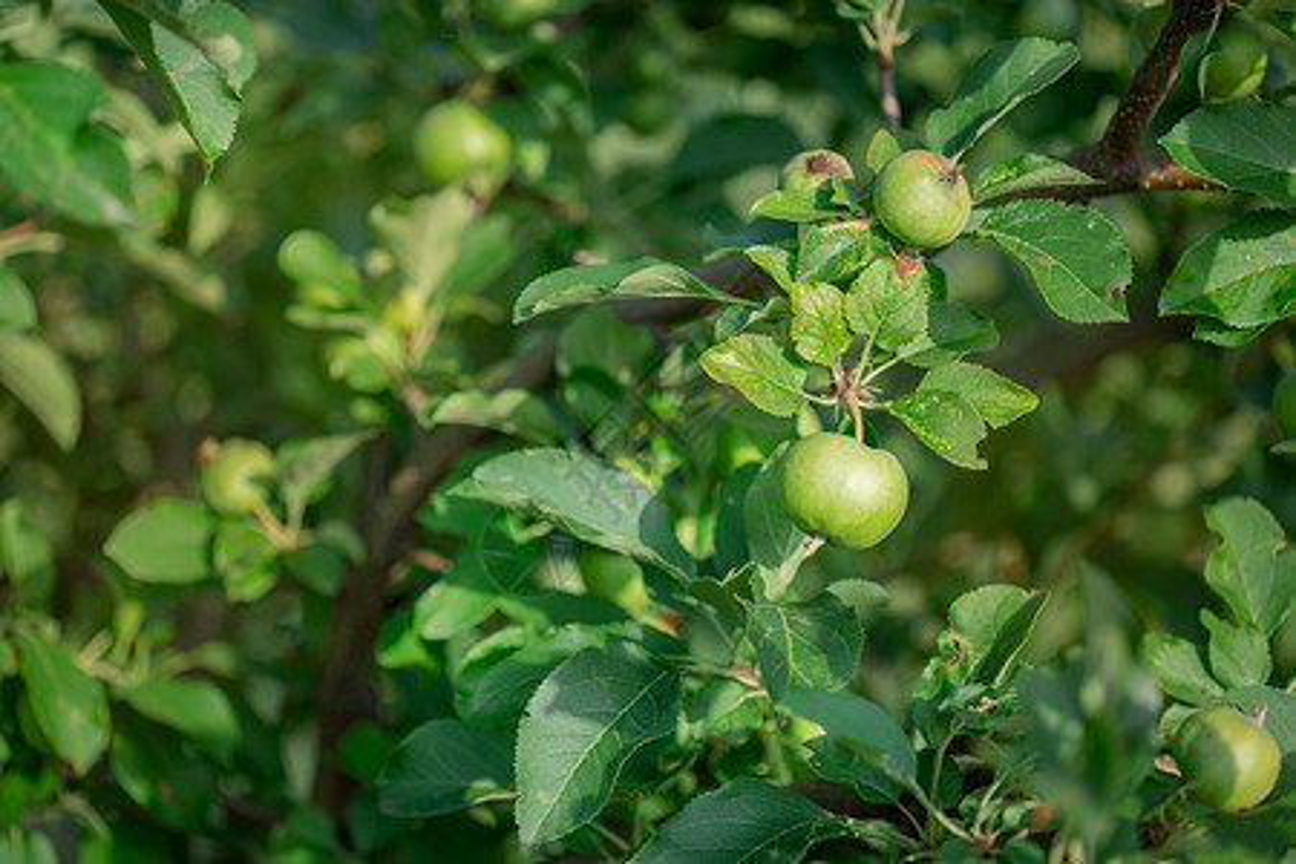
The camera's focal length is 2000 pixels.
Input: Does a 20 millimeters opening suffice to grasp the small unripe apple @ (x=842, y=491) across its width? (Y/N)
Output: N
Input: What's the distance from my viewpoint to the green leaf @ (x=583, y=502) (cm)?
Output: Its depth is about 64.1 centimeters.
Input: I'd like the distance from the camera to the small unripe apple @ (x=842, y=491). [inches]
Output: Estimated at 22.7 inches.
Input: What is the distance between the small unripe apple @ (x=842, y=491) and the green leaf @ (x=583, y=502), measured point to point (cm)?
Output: Roughly 10.1 centimeters in a straight line.
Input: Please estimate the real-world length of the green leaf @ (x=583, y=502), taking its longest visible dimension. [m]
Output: Estimated 0.074 meters.
